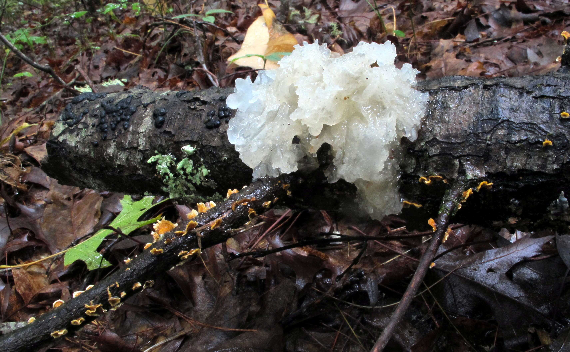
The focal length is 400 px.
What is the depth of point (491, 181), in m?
0.187
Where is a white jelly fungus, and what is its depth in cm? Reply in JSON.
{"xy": [330, 119], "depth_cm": 18.7}
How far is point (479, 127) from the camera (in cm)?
18.9
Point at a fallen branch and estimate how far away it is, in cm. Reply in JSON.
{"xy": [425, 259], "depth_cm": 15.8}
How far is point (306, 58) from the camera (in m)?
0.193
